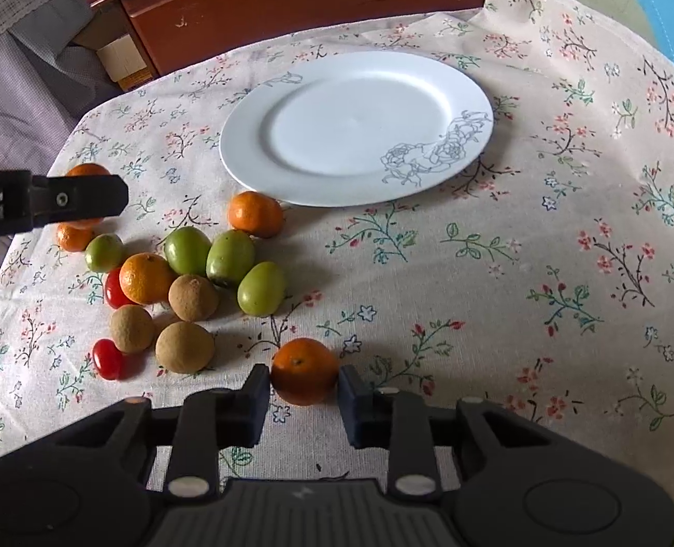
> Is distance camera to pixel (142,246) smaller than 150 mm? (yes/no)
No.
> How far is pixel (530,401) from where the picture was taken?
15.0 cm.
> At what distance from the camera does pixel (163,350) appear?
17.9 cm.
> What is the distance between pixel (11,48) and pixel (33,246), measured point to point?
39.5 cm.
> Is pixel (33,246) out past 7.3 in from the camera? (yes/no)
Yes.
